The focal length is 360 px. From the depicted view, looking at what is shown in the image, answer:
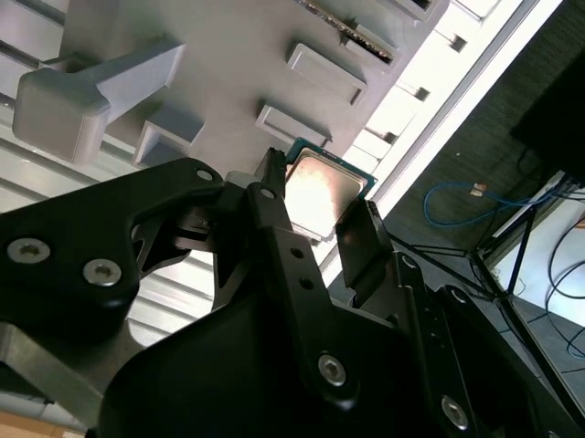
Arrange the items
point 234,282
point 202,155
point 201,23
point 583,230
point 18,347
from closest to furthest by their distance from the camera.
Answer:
point 18,347 < point 234,282 < point 201,23 < point 202,155 < point 583,230

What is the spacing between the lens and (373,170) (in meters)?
0.303

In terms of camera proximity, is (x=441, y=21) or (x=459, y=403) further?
(x=441, y=21)

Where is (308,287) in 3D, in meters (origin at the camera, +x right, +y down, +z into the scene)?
(0.004, 0.016, 0.082)

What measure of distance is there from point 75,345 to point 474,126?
1.269 meters

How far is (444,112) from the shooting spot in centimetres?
27.7

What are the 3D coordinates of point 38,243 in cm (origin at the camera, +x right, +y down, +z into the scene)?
(-4.6, 0.5, 6.5)

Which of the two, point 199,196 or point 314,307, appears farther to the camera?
point 199,196

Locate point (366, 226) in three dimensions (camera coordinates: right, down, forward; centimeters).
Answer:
(2.9, 0.4, 13.9)

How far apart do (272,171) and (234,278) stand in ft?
0.150

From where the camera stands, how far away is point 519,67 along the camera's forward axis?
1.029m

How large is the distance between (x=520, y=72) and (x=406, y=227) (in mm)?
605

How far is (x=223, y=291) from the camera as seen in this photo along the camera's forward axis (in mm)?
104

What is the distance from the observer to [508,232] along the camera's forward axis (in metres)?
1.135

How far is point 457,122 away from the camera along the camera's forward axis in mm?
280

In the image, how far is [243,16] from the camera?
238mm

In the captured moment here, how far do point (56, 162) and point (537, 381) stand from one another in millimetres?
353

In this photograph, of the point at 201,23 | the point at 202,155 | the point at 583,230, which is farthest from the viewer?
the point at 583,230

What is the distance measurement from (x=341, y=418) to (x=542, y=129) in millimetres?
1276

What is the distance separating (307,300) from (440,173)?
1.263 metres

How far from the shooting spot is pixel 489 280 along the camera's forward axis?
1139mm

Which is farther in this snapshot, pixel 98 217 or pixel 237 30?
pixel 237 30

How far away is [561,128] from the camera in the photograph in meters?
1.020
